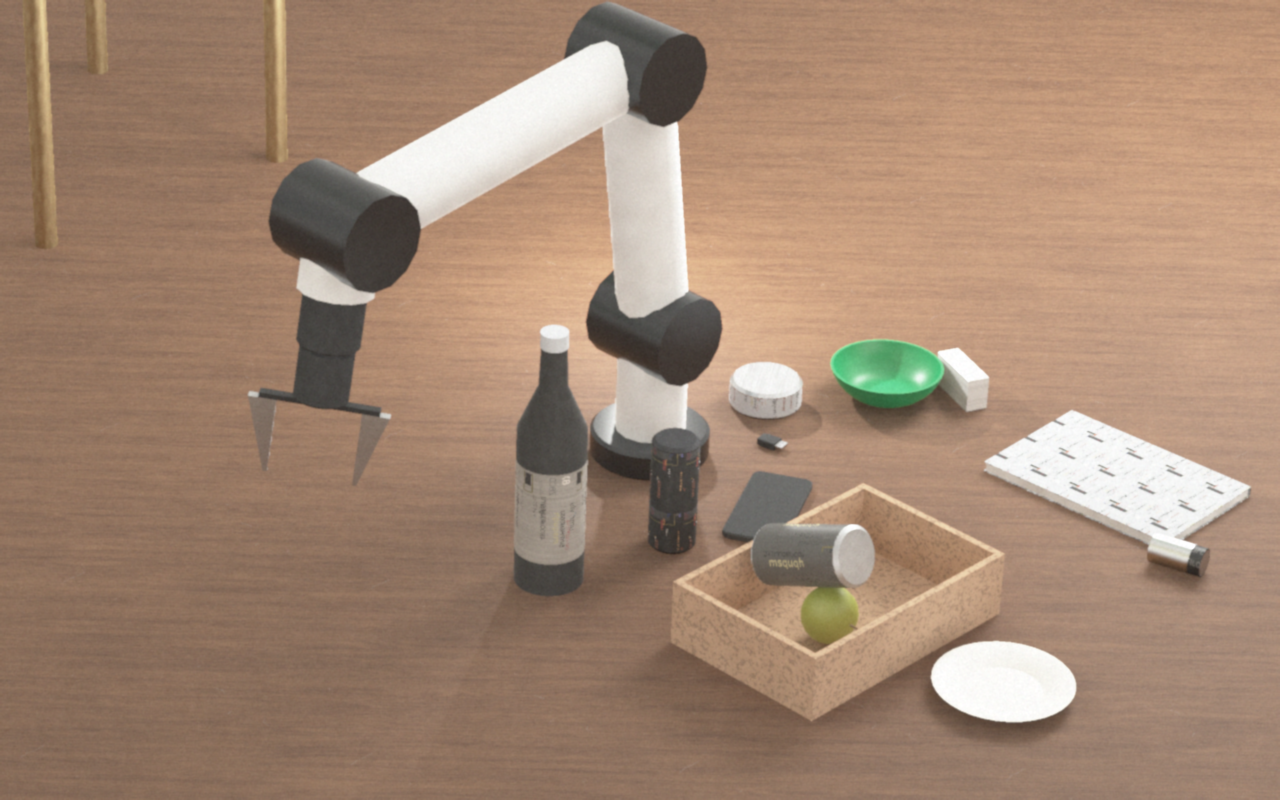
**Question:** I need the actual distance from the point at x=694, y=252 to the can located at x=812, y=555, not the on-screen one.
**Answer:** 0.93 metres.

**Question:** Please compute the straight-line distance between the bottle located at x=551, y=478 and the plug located at x=771, y=442.
**Answer:** 0.43 metres.

**Question:** Taking the battery located at x=1178, y=555 as the closer one, how much farther is the point at x=694, y=252?
**Answer:** 0.66 metres.

**Question:** The can located at x=812, y=555 and the point at x=769, y=298: how much farther off is the second one?
**Answer:** 0.75 metres.

**Question:** How far is the plug located at x=771, y=442 from where the picture was taken?
**Answer:** 4.20 metres.

**Question:** Where along the depth axis is the bottle located at x=551, y=478, counting from the camera?
**Answer:** 3.84 metres.

**Question:** Report the depth value at the point at x=543, y=476.
**Answer:** 3.84 metres.

